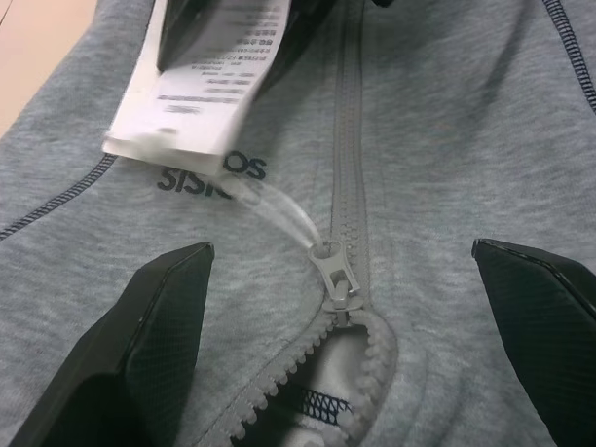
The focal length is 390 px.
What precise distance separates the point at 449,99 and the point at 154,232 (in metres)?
0.117

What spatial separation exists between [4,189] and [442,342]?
15.0 centimetres

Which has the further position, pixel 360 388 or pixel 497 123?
pixel 497 123

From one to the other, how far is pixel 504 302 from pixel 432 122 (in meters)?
0.078

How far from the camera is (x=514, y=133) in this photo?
134 millimetres

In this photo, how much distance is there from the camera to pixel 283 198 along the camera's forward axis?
13.1cm

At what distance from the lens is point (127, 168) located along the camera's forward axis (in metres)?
0.140

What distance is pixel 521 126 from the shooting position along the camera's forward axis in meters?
0.135

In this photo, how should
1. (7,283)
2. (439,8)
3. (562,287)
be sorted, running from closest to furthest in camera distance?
(562,287) < (7,283) < (439,8)

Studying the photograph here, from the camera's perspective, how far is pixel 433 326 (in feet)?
0.342

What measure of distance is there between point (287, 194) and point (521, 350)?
0.268ft

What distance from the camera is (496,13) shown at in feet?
0.510

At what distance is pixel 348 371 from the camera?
0.095 metres

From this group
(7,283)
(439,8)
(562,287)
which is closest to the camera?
(562,287)

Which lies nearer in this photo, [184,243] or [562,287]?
[562,287]

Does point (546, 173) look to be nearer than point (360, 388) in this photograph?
No

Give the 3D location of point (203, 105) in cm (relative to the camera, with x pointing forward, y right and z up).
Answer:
(13.3, -3.3, 4.1)

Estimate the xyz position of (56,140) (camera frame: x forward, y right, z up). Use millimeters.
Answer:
(145, -92, 32)

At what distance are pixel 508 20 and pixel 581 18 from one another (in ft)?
0.088

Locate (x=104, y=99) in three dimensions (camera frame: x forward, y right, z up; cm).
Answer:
(15.5, -7.8, 5.0)

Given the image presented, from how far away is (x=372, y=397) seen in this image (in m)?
0.087

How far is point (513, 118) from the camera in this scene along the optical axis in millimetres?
136
